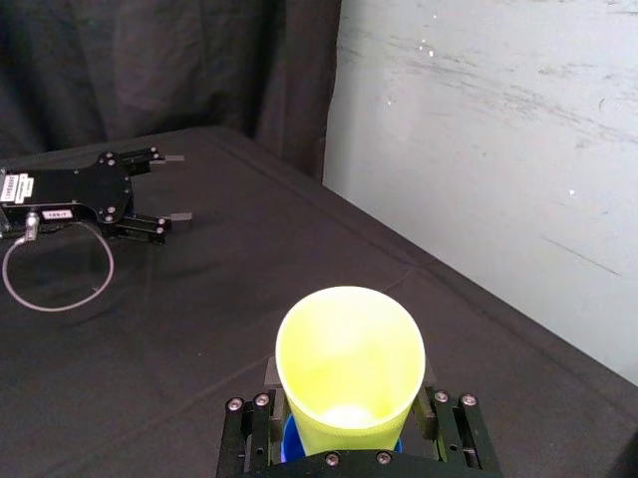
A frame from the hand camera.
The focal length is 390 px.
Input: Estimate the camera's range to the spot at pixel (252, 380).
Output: It's roughly 33.9 centimetres from the lens.
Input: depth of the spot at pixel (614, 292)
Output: Approximately 58.0 centimetres.
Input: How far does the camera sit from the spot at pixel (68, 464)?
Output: 27.5 centimetres.
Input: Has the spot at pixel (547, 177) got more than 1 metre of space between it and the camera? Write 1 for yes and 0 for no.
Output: 0
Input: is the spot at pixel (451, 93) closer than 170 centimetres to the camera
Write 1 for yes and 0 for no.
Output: 1
